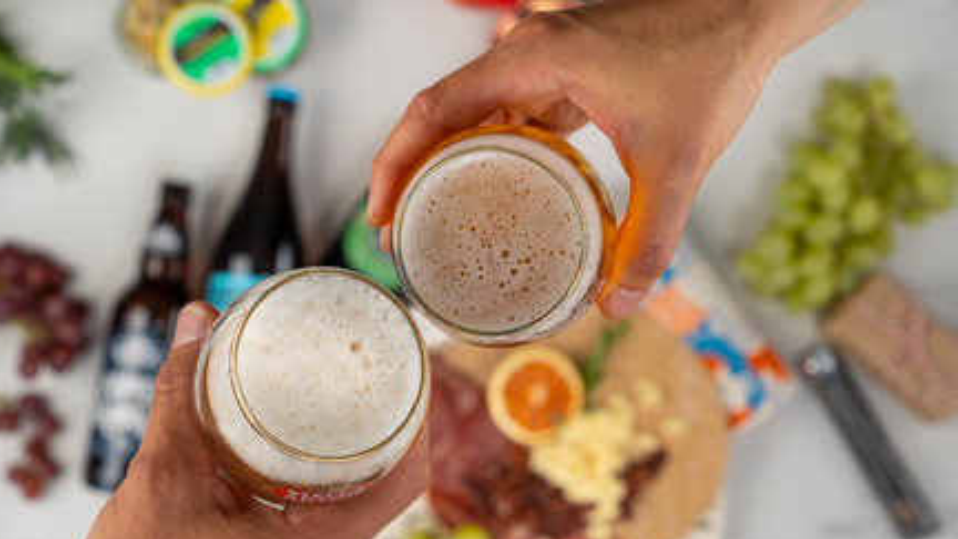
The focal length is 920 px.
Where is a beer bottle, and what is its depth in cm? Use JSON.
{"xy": [140, 342], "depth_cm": 59.1}
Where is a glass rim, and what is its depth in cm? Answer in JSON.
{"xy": [267, 431], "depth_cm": 34.8}
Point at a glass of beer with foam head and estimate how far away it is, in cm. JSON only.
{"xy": [311, 387], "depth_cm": 35.6}
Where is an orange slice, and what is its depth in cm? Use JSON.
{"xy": [535, 393], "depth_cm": 60.9}
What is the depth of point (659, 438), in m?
0.623
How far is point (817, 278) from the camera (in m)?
0.615
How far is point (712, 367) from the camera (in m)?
0.635
